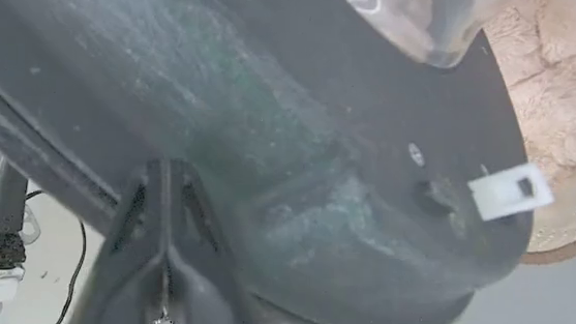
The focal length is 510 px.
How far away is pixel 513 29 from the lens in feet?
1.623

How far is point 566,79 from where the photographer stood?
0.510 meters

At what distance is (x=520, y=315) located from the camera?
2.028ft

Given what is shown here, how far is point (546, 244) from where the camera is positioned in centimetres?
48.5

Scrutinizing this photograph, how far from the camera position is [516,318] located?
2.034 ft
